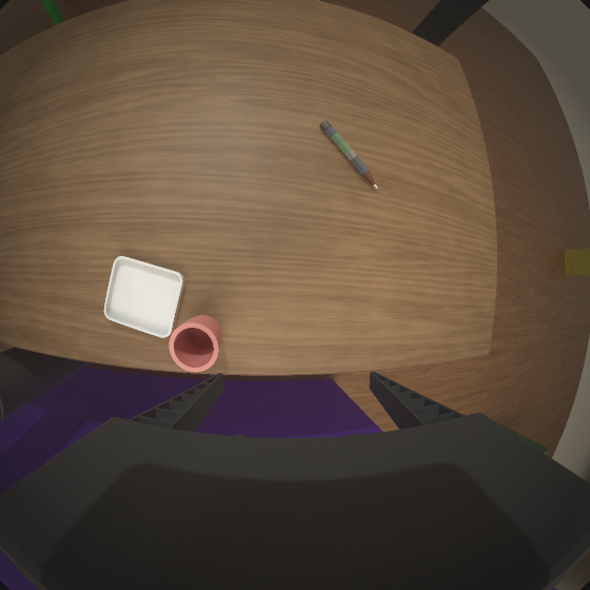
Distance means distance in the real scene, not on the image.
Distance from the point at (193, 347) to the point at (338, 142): 241 mm
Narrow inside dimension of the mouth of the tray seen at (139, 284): 55 mm
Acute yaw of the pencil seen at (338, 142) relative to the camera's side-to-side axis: 51 degrees
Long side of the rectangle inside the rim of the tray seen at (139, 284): 67 mm
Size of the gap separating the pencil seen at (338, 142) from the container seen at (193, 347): 200 mm
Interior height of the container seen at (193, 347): 48 mm
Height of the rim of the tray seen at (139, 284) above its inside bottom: 8 mm
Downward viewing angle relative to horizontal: 78 degrees
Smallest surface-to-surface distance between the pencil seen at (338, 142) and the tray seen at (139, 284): 197 mm
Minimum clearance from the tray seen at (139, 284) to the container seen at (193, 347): 10 mm
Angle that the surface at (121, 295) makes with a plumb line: 90 degrees
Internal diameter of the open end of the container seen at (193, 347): 30 mm
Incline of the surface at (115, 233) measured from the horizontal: 0 degrees
